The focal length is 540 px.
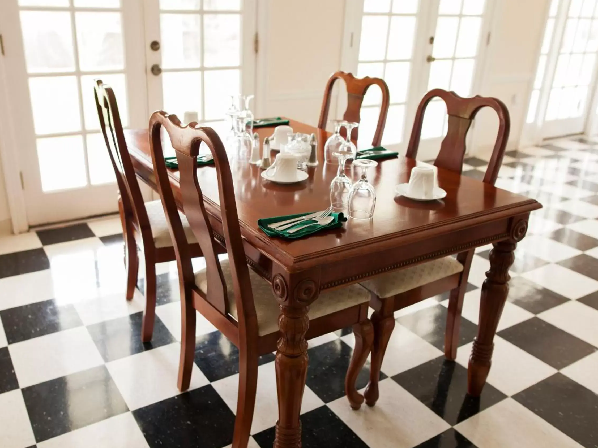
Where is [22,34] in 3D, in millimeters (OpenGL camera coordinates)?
(-1428, 984, -2723)

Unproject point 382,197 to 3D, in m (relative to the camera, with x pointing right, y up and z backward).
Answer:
(0.25, 0.08, -1.66)

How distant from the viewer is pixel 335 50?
12.7 feet

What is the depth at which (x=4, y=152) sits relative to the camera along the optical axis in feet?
9.34

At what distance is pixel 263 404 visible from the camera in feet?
6.06

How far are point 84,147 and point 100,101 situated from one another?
1.32 m

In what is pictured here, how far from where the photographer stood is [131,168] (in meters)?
1.84

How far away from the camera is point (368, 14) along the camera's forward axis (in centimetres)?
396

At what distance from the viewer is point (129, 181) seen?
1856 mm

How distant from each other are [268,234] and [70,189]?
223 cm

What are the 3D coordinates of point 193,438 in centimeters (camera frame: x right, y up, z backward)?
(-33, -67, -168)

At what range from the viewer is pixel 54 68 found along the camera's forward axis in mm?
2872

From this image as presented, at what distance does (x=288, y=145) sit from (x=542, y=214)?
2364 mm

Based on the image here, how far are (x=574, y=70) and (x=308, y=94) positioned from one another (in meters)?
3.25

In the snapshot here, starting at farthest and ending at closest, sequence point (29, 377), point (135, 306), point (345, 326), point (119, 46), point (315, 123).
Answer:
point (315, 123)
point (119, 46)
point (135, 306)
point (29, 377)
point (345, 326)

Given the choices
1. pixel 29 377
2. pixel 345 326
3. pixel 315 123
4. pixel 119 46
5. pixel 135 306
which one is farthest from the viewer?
pixel 315 123

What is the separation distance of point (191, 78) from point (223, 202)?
228cm

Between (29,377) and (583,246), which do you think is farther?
(583,246)

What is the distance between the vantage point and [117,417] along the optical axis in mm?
1738

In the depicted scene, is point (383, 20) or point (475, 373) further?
point (383, 20)

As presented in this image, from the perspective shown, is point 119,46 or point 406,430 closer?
point 406,430

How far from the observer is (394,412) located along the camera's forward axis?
6.08 feet

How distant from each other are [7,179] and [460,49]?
362cm
